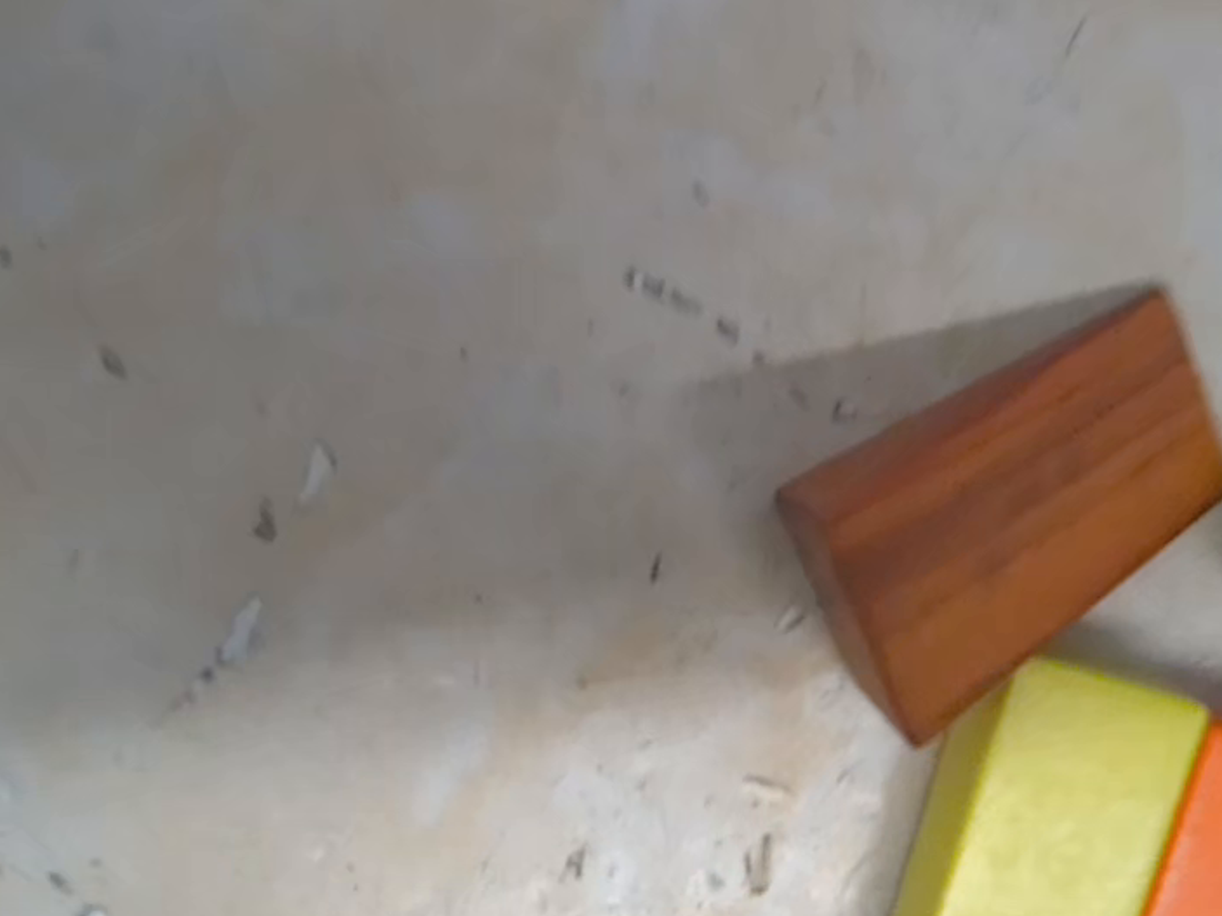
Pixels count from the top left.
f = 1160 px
Prompt: Camera-frame coordinates of the yellow bar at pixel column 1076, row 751 (x right, y down, z forward), in millimeters?
Response: 55, 25, 151

